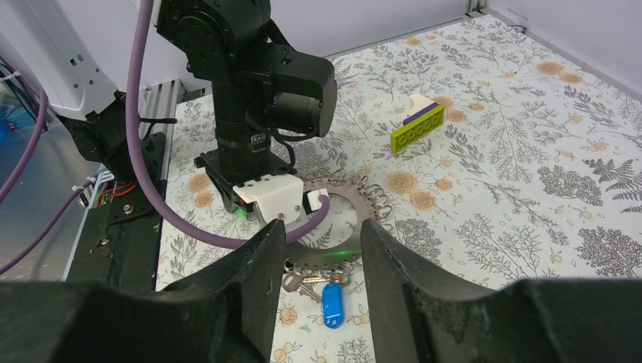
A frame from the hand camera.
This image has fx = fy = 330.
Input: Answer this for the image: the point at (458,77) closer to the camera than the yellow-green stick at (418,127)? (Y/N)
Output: N
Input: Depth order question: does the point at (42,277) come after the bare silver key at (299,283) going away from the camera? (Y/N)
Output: Y
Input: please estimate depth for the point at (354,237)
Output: 394 mm
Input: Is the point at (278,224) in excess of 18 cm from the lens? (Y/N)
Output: N
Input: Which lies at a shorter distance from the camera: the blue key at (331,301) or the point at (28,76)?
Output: the blue key at (331,301)
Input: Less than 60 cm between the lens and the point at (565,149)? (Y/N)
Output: Y
